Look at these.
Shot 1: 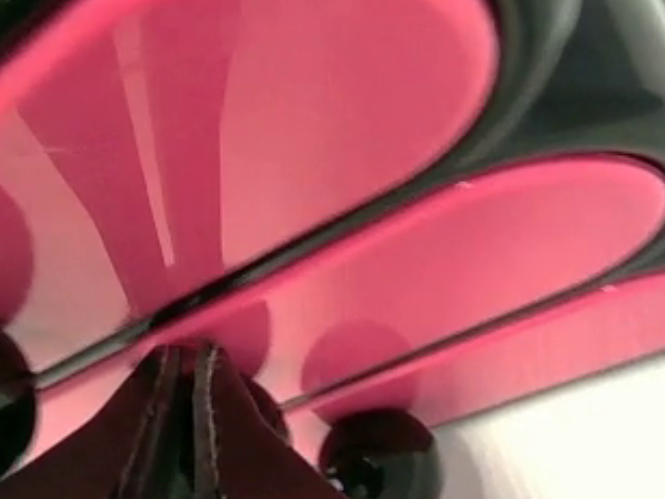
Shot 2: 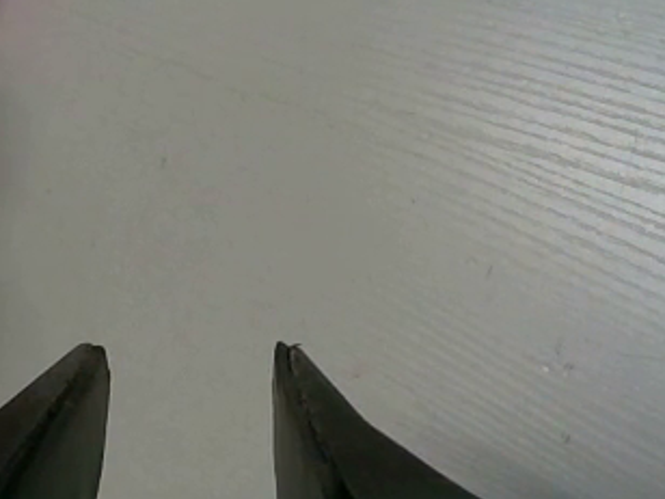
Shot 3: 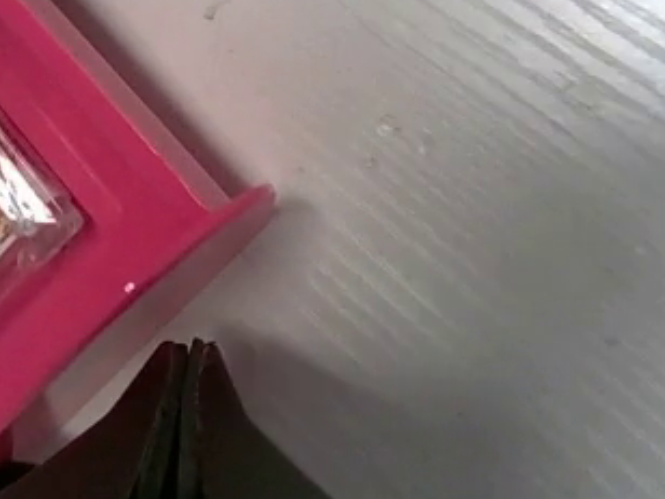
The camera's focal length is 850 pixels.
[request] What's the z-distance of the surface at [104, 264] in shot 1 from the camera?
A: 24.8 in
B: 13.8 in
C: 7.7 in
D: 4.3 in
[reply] D
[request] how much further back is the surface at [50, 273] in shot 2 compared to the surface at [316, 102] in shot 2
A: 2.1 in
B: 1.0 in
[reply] A
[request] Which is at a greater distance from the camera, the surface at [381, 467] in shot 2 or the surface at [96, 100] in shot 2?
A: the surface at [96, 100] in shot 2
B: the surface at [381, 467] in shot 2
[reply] A
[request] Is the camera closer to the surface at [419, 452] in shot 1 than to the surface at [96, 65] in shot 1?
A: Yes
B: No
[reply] B
